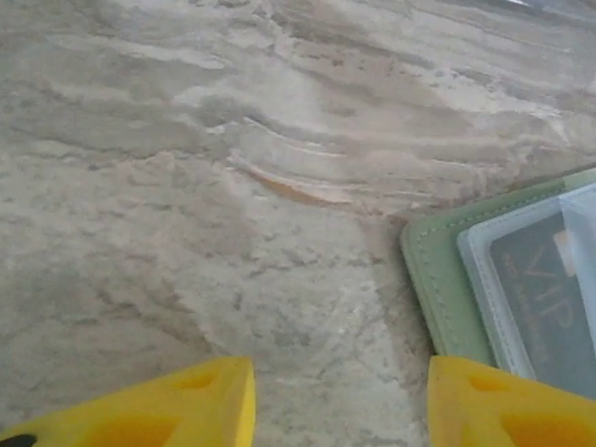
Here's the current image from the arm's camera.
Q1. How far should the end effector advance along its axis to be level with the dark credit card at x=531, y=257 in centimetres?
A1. 3.8cm.

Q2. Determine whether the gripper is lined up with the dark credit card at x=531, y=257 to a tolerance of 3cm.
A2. No.

